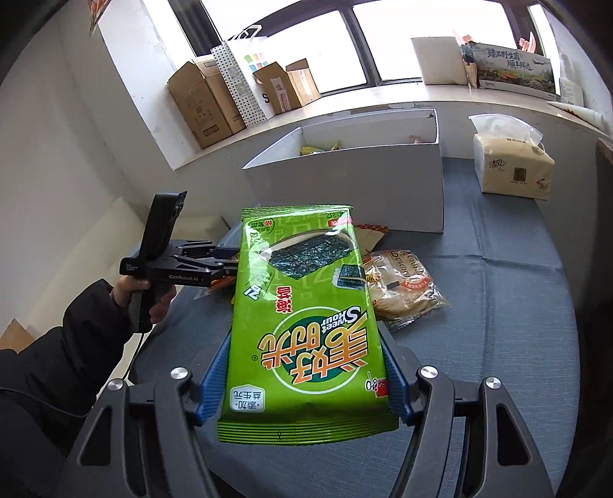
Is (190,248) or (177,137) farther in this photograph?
(177,137)

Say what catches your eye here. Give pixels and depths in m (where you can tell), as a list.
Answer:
- green seaweed packet [302,306]: 0.107 m
- tissue pack [513,168]
- pale bread packet [398,290]: 0.209 m
- white box [345,191]: 0.289 m

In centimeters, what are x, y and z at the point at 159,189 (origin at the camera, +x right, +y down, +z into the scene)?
(-71.6, -38.0, 98.5)

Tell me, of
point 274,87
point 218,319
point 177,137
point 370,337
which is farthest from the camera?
point 177,137

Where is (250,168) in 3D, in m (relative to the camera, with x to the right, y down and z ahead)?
(-0.078, -0.147, 0.332)

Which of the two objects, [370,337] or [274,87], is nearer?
[370,337]

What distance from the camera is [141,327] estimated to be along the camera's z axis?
0.28 meters

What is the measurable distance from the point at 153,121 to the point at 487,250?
111.5 cm

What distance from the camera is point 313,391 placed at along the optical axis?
83mm

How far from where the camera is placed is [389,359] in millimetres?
85

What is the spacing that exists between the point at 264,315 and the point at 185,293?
0.33 m

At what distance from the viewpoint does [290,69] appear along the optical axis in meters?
0.79

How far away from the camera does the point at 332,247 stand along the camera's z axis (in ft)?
0.41

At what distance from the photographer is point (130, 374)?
0.926 ft

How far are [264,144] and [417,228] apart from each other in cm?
47.7

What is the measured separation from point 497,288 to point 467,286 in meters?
0.04

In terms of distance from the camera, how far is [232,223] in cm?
92.1

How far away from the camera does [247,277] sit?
0.12 meters
